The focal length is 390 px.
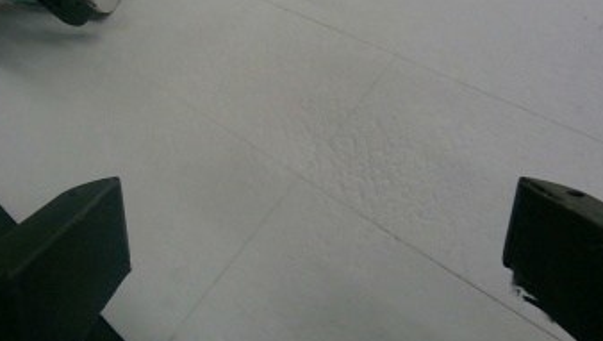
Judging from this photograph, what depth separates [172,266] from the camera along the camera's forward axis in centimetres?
18.2

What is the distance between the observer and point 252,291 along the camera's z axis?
0.173 meters

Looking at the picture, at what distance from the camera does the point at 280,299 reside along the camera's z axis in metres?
0.171

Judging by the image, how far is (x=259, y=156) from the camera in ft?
0.671

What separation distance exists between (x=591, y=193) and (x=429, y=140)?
72 mm

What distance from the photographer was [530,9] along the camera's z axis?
0.229m

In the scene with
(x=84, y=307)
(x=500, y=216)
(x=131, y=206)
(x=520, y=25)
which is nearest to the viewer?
(x=84, y=307)

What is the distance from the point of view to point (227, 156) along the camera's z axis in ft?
0.678

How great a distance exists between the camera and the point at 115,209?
3.22 inches

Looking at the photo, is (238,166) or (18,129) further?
(18,129)

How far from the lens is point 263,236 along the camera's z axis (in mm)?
185

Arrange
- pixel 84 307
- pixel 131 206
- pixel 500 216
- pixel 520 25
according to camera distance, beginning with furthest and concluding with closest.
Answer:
pixel 520 25, pixel 131 206, pixel 500 216, pixel 84 307

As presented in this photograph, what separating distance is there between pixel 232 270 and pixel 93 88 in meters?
0.155

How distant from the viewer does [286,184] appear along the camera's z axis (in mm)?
195

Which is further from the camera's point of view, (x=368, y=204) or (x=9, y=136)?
(x=9, y=136)

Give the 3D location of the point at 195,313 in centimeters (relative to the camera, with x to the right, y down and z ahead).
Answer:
(-4.8, 6.4, 17.2)

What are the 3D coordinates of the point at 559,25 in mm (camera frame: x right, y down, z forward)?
(143, -80, 222)

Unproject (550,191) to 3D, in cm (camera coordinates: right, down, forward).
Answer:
(5.1, 0.4, 8.3)

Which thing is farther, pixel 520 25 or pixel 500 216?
pixel 520 25

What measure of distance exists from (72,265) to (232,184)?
0.436ft

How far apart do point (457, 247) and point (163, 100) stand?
178 mm

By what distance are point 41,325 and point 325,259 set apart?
12.9cm

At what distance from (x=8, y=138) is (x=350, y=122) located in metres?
0.210
